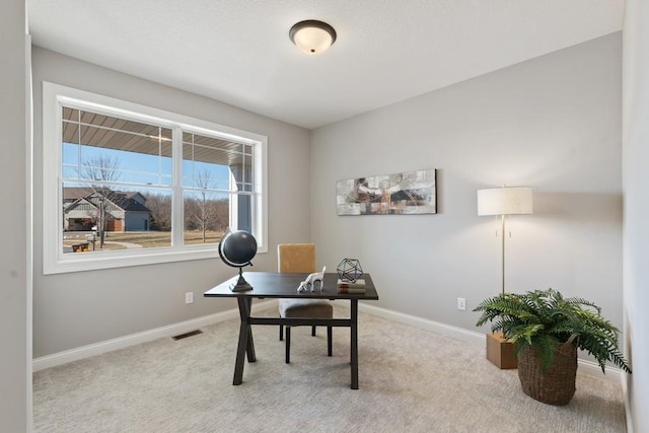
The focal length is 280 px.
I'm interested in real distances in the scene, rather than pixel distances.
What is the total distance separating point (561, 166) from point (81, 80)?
4.24 m

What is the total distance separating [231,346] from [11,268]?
2.24 metres

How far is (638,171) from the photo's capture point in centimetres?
132

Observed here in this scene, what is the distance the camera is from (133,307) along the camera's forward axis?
2.80m

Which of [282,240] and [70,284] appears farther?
[282,240]

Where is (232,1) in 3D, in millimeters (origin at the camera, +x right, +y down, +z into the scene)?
(-600, -1404, 1841)

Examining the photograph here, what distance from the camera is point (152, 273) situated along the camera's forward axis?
9.65 ft

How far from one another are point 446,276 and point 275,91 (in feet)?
9.14

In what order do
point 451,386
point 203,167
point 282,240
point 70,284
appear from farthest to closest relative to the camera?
point 282,240, point 203,167, point 70,284, point 451,386

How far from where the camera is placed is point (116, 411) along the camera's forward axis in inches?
71.7

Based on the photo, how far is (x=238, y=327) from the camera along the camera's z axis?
10.7 feet

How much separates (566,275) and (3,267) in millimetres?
3304

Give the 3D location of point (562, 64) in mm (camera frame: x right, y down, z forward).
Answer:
(1985, -1269, 2352)

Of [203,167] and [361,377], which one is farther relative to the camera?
[203,167]

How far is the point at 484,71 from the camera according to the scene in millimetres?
2729

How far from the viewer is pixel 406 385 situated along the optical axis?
208cm

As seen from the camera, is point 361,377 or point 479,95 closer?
point 361,377

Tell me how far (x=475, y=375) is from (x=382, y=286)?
58.0 inches

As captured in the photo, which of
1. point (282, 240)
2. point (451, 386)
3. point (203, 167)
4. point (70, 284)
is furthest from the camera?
point (282, 240)

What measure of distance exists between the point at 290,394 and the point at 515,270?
2223 mm

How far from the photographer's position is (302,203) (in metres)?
4.42

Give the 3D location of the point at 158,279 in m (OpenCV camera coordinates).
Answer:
(-1.75, 0.66, 2.98)

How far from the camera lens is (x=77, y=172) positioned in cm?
259
